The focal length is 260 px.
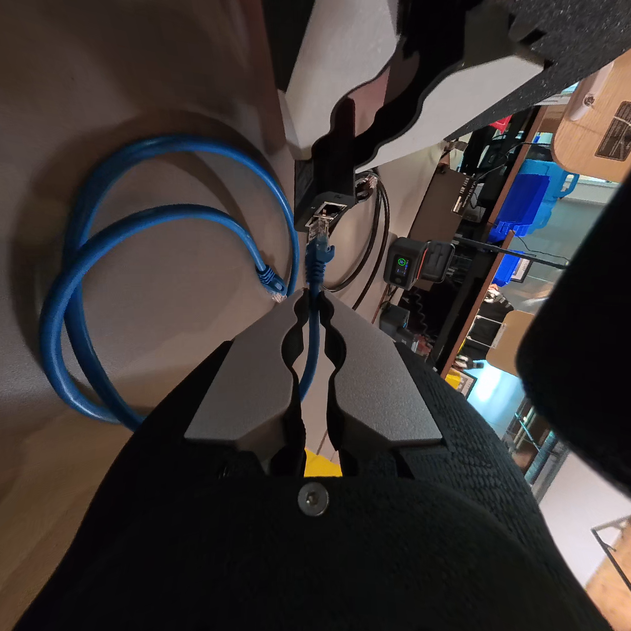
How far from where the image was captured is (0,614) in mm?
135

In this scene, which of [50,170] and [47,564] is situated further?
[47,564]

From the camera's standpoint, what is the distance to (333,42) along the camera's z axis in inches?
2.82

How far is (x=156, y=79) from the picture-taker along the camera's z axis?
104mm

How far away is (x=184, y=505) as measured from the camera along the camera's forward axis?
0.049 meters

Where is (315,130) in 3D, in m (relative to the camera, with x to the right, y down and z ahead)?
(0.000, -0.077, 0.110)

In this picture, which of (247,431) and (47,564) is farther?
(47,564)

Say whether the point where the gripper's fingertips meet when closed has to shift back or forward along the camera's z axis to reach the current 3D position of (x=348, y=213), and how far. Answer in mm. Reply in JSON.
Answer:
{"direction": "forward", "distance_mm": 123}

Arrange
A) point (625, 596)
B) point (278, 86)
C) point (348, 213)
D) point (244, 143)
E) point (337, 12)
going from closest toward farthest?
1. point (337, 12)
2. point (278, 86)
3. point (244, 143)
4. point (348, 213)
5. point (625, 596)

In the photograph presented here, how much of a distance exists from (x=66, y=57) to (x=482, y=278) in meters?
1.816

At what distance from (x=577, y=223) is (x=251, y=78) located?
4275 mm

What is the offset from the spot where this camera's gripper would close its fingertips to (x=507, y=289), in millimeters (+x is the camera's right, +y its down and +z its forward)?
(2337, -304, 3061)

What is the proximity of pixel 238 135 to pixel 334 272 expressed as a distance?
0.181 metres

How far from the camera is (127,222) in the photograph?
100mm

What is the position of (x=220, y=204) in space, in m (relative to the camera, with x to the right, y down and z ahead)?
(-0.053, -0.062, 0.149)

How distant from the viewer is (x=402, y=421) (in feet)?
0.225

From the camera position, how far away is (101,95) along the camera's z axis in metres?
0.093

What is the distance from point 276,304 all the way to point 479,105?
17.8 cm

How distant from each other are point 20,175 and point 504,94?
0.159 metres

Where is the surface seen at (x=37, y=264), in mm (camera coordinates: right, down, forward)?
(-101, -19, 97)

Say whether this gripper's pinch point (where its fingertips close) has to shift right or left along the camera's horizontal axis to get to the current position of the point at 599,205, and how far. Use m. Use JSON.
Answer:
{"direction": "right", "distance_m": 3.125}

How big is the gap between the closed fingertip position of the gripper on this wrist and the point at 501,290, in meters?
3.779

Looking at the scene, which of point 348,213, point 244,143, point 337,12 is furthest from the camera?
point 348,213

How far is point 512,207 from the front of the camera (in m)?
1.533

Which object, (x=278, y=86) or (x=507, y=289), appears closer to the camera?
(x=278, y=86)

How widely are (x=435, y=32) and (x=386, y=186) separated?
26.1cm

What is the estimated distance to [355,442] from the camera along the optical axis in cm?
7.1
